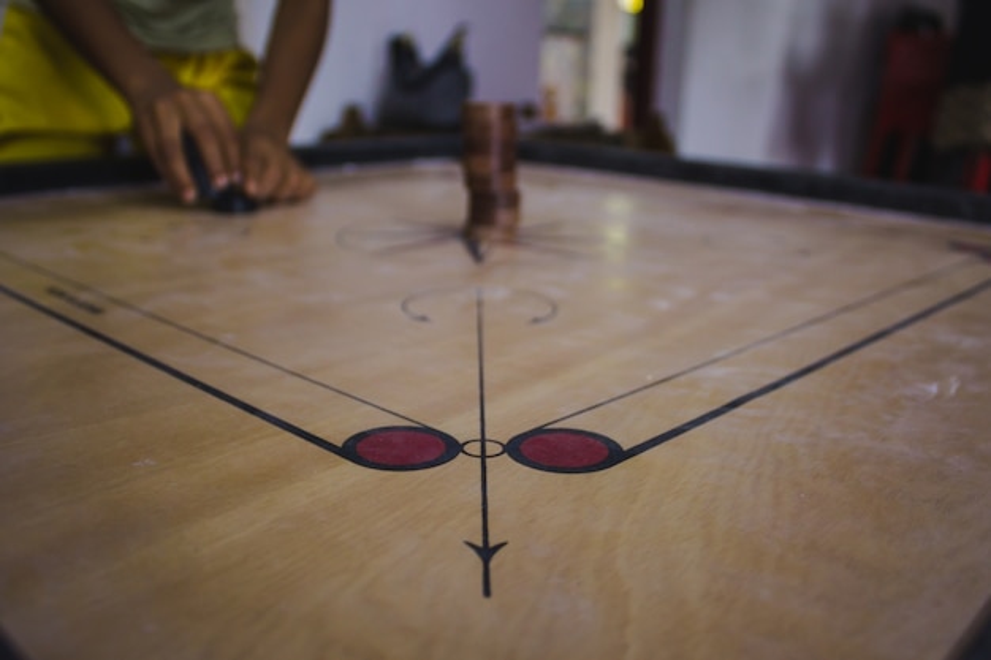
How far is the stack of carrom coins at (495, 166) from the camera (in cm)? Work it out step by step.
Endpoints: (491, 101), (497, 240)
Actual span ≈ 7.9 cm
Span in the image = √((497 - 491)² + (240 - 101)²) = 139 px
Focal length ≈ 850 px
Distance from the camera = focal length · actual span / span in the image = 850 · 7.9 / 139 = 48.3 cm
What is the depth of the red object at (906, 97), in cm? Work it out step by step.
Endpoints: (926, 32), (896, 180)
Actual span ≈ 31.4 cm
Span in the image = √((926 - 896)² + (180 - 32)²) = 151 px
Distance from the camera = focal length · actual span / span in the image = 850 · 31.4 / 151 = 176.8 cm
